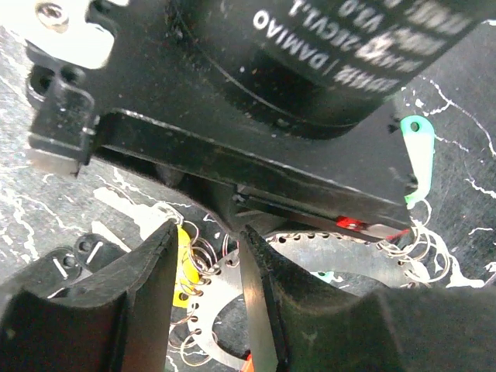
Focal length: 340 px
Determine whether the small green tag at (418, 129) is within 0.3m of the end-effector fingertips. Yes.
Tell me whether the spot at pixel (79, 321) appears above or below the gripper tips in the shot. Below.
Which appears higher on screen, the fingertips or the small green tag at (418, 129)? The small green tag at (418, 129).
